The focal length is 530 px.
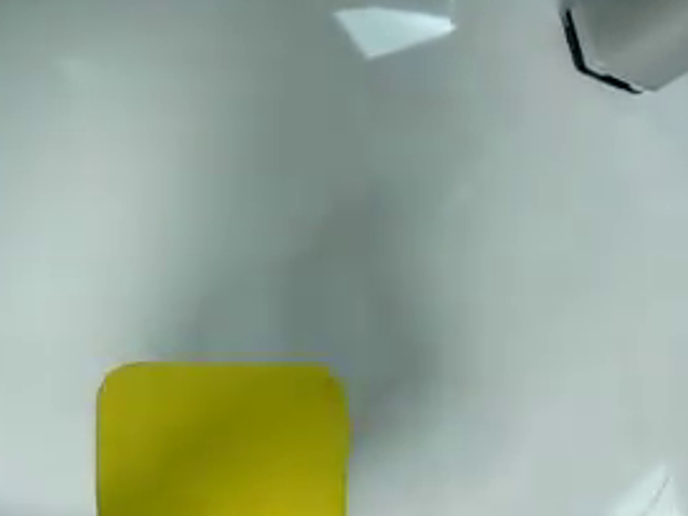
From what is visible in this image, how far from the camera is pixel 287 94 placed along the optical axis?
19.2cm

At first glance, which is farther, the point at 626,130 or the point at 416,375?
the point at 626,130

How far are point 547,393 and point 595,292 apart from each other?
0.05 m

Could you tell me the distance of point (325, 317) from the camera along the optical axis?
17.6 cm

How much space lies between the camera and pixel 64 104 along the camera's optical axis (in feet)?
0.56

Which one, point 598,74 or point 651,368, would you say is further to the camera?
point 598,74

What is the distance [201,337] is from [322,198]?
0.208 feet

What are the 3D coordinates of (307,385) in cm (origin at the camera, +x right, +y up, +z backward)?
(-0.6, -2.3, -9.5)

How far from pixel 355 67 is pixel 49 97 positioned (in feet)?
0.38

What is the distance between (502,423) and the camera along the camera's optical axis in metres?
0.18

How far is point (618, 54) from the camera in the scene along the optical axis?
220 mm

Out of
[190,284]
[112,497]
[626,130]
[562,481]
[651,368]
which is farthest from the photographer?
[626,130]

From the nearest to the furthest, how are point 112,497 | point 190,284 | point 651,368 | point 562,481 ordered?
1. point 112,497
2. point 190,284
3. point 562,481
4. point 651,368

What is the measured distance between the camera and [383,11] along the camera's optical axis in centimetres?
21.4

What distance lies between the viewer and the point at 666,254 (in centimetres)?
22.7

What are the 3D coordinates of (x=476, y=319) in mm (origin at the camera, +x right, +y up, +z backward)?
(49, -21, -190)

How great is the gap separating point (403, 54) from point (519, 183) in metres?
0.07

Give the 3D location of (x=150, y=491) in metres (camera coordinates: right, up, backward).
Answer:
(-0.032, -0.040, -0.081)

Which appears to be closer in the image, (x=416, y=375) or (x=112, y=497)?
(x=112, y=497)

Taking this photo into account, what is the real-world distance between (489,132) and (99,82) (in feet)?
0.50

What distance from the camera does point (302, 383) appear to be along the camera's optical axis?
95 millimetres

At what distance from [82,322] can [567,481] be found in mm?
191

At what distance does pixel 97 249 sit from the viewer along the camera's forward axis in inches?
6.36
